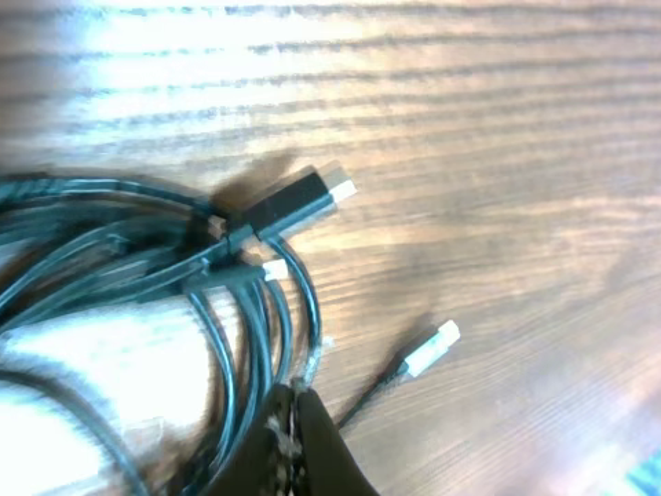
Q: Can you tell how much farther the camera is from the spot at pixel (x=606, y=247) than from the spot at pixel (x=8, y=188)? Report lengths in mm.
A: Estimated 197 mm.
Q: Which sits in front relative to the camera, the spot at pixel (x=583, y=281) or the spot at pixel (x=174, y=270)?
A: That would be the spot at pixel (x=174, y=270).
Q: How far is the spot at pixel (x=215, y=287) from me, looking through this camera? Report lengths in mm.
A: Around 134 mm.
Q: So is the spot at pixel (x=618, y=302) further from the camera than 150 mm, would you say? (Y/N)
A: Y
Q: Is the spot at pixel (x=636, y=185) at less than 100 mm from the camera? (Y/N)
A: N
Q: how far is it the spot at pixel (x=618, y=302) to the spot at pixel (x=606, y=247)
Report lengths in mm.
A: About 79 mm, straight-line.
